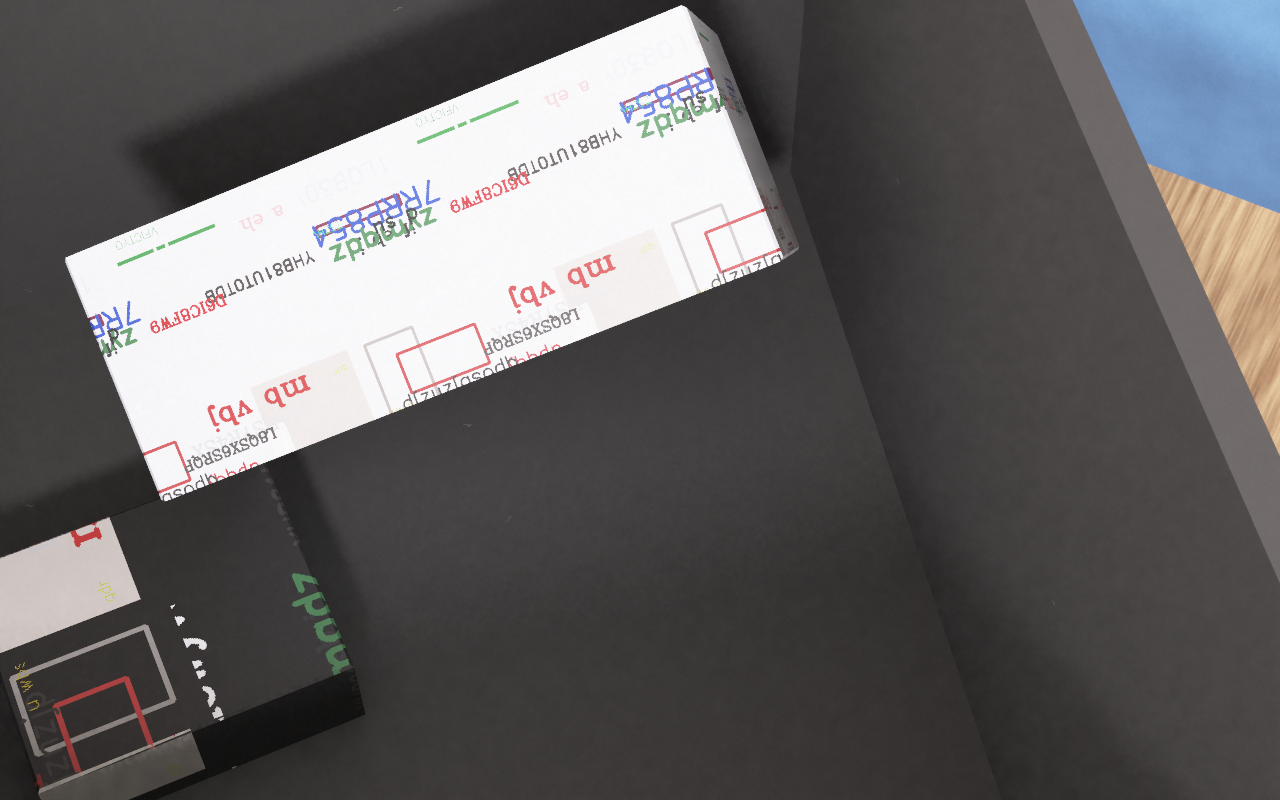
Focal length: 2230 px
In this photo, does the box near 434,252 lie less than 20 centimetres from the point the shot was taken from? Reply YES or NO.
NO
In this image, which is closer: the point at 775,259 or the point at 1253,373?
the point at 775,259
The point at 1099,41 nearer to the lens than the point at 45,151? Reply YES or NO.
NO
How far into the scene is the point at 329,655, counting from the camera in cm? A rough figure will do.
58 centimetres
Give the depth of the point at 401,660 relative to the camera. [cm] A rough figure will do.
61 centimetres
